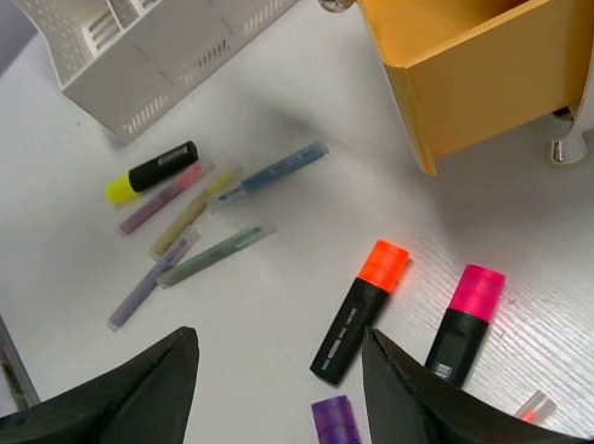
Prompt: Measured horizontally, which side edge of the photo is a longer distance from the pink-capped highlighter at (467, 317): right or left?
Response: left

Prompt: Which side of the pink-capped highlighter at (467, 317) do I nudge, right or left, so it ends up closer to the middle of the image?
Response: right

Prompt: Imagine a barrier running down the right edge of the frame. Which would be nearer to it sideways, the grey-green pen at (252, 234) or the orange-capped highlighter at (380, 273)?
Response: the orange-capped highlighter

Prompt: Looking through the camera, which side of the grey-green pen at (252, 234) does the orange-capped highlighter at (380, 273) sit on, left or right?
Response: right

